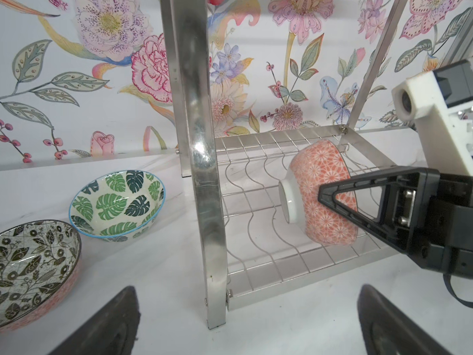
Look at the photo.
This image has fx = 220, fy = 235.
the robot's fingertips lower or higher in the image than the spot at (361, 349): higher
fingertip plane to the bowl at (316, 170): 126 mm
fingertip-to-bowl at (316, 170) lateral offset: right 63 mm
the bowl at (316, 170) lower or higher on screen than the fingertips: higher
